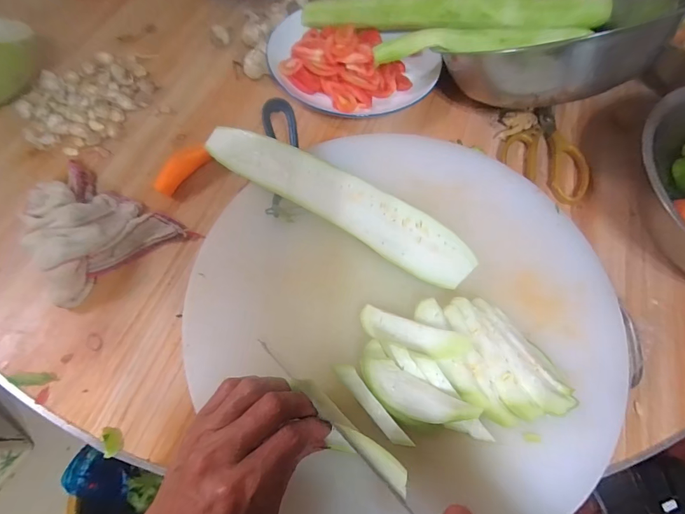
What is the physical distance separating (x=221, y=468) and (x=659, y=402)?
0.407 meters

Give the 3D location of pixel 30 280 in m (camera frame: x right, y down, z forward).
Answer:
(-0.322, 0.025, 0.366)

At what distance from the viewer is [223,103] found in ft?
1.672

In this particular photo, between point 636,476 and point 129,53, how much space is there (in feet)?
3.497

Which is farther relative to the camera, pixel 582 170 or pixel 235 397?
pixel 582 170

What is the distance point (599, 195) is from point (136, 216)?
56.6 centimetres

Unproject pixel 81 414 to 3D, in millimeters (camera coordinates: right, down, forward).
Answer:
(-240, 145, 326)

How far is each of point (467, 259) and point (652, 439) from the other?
23.9 centimetres

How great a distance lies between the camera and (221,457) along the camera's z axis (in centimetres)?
22.0

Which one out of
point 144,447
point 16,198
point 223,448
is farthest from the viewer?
point 16,198

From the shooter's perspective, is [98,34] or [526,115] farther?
[98,34]

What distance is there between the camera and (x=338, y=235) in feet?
1.262

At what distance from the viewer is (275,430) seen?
0.769 feet

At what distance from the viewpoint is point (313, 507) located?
0.278 m

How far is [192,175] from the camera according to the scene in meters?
0.434

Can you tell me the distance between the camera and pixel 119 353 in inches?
13.90

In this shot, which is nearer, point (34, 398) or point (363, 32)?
point (34, 398)

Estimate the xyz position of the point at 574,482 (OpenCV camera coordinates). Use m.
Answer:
(0.189, 0.183, 0.289)

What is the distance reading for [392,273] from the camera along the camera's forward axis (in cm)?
36.2

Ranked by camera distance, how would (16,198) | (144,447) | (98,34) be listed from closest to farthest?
(144,447) < (16,198) < (98,34)

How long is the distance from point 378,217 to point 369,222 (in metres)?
0.012

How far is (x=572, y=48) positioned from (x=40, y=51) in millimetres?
700

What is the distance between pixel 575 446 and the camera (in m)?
0.297
